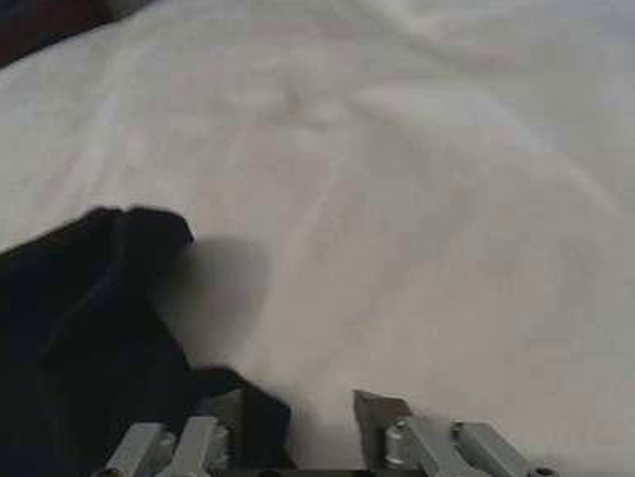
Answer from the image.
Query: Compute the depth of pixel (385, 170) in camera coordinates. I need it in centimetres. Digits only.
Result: 35.1
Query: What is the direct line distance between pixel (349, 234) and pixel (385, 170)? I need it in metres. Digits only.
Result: 0.052
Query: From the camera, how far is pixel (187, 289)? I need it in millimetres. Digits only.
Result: 327
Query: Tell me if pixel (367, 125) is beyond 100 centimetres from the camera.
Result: No
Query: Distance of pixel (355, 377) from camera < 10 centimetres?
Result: No
